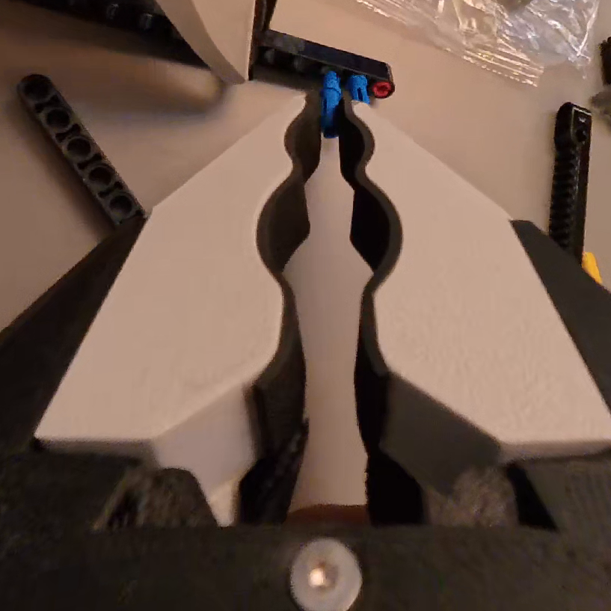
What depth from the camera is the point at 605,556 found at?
57 millimetres

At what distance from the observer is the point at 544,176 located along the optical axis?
0.183 metres

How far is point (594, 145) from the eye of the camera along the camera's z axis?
0.621 feet

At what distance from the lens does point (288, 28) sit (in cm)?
15.6

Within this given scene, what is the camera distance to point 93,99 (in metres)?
0.141
